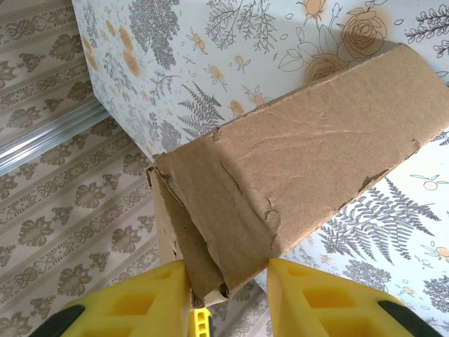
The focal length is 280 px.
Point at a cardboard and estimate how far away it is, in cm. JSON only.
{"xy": [256, 184], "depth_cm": 10.0}
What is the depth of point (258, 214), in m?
0.096
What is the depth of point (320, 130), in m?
0.116
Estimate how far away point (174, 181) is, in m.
0.094
